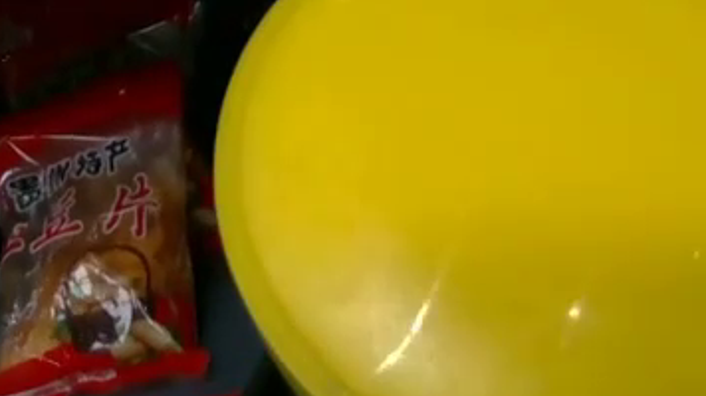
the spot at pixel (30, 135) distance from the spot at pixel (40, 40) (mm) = 110
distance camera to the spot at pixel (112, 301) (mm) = 466
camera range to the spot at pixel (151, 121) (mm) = 549
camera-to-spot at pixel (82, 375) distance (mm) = 459
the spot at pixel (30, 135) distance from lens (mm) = 568
